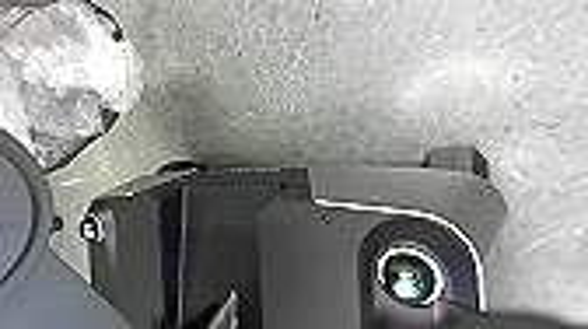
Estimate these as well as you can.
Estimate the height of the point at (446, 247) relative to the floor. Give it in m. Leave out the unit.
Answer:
0.271
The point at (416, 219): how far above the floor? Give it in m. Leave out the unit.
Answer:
0.264
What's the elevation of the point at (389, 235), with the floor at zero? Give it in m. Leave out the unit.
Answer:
0.270
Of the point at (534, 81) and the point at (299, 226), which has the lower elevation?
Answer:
point at (534, 81)
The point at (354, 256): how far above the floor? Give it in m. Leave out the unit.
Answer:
0.268
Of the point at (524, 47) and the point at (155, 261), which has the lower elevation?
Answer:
point at (524, 47)
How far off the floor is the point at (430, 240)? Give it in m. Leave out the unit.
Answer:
0.271
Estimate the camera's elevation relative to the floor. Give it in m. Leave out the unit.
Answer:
0.541
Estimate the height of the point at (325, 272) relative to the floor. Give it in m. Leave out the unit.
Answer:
0.270
